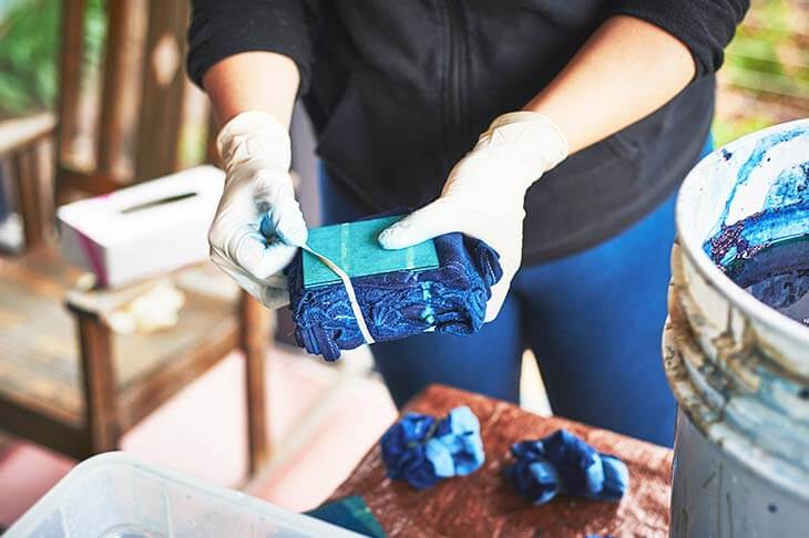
How big is the white tissue box along its longest side?
a. 23 cm
b. 11 cm
=> a. 23 cm
Work out how long the folded fabric bundle located at (396, 297) is.
a. 32 cm
b. 10 cm
c. 5 cm
d. 18 cm
=> d. 18 cm
Please report the distance between the lens and the blue jeans.
a. 161 cm
b. 75 cm
=> a. 161 cm
